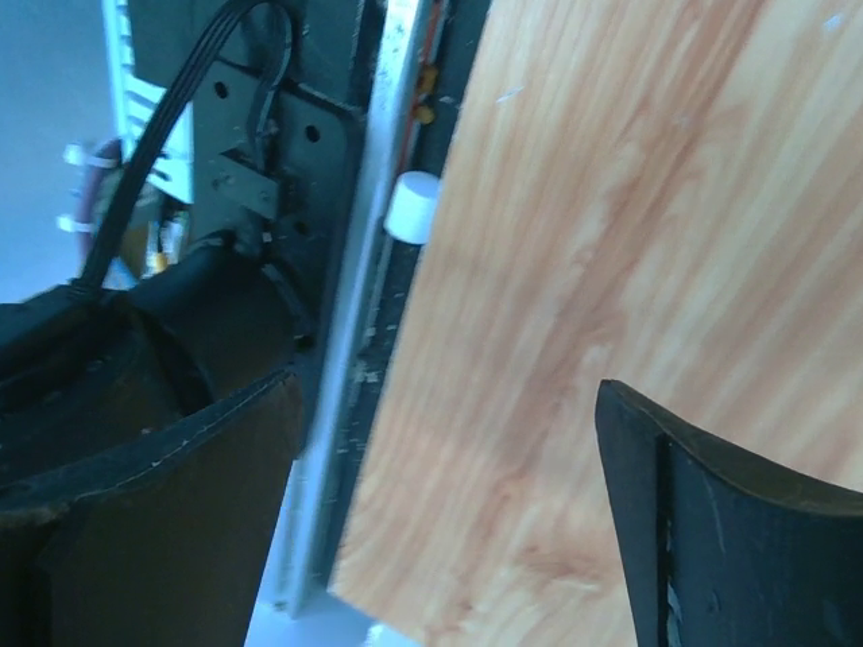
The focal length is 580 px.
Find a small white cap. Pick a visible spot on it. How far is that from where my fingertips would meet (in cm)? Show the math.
Where the fingertips would meet: pixel (445, 390), depth ≈ 14.9 cm
Small white cap: pixel (409, 219), depth ≈ 22.1 cm
Ahead = object depth - fingertip depth = 22.1 - 14.9 = 7.2 cm
Right of the fingertips ≈ -1.7 cm
Down from the fingertips ≈ -5.7 cm
Distance = sqrt(ahead^2 + right^2 + down^2) = sqrt(7.2^2 + (-1.7)^2 + (-5.7)^2) = 9.3 cm
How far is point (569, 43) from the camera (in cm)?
16.5
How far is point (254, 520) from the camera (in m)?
0.117
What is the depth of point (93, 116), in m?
0.256
